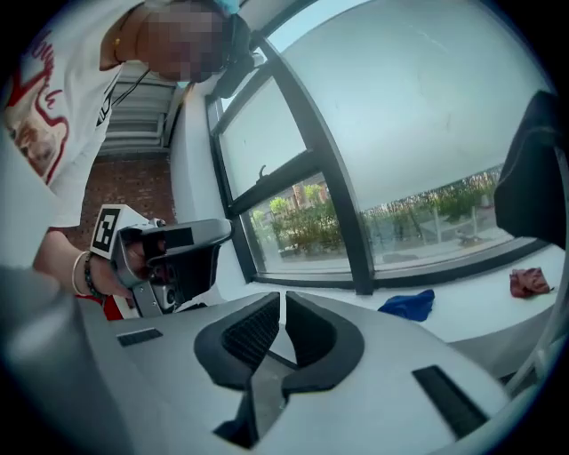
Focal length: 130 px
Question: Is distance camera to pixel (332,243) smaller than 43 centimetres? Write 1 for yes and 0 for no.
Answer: 0

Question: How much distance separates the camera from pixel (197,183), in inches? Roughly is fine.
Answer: Maybe 39 inches.

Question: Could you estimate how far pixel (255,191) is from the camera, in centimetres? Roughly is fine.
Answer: The depth is 89 centimetres.

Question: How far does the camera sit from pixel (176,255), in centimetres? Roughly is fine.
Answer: Its depth is about 13 centimetres.

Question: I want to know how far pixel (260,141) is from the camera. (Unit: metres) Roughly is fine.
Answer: Close to 0.81 metres.

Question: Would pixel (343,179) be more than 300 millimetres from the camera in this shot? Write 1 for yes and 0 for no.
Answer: 1

